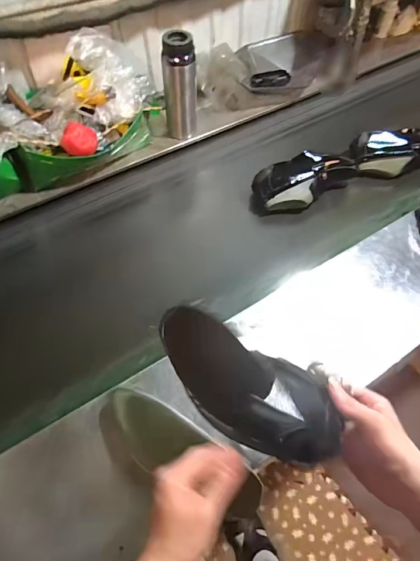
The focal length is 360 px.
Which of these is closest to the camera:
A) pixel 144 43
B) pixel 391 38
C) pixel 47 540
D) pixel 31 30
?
pixel 47 540

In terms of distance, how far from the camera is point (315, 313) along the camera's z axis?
2.365 feet

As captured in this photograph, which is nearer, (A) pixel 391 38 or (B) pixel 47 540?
(B) pixel 47 540

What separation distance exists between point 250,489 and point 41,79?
4.608 feet

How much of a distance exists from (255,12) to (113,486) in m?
1.234

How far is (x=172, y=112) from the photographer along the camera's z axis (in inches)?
35.10

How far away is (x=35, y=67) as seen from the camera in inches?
31.46

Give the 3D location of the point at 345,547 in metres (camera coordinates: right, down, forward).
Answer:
(0.454, 0.895, 1.193)

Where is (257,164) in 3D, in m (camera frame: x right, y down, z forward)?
(0.130, -0.319, 0.983)

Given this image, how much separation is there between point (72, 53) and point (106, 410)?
2.269ft

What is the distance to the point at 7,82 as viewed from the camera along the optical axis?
78.9 cm

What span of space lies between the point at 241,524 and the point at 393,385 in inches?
35.12

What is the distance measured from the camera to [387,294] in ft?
2.450

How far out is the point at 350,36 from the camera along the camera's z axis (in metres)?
0.943

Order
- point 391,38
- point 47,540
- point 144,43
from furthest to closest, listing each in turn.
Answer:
1. point 391,38
2. point 144,43
3. point 47,540

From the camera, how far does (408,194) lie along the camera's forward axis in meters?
0.944

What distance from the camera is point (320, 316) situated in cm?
72.0

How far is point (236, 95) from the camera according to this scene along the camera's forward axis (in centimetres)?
103.2

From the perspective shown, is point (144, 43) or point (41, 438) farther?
point (144, 43)

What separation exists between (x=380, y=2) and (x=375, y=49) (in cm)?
15.2

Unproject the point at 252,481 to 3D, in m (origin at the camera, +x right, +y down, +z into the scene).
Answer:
(0.155, 0.723, 1.282)

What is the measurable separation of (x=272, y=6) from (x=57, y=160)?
78.5 cm

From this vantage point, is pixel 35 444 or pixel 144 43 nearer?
pixel 35 444
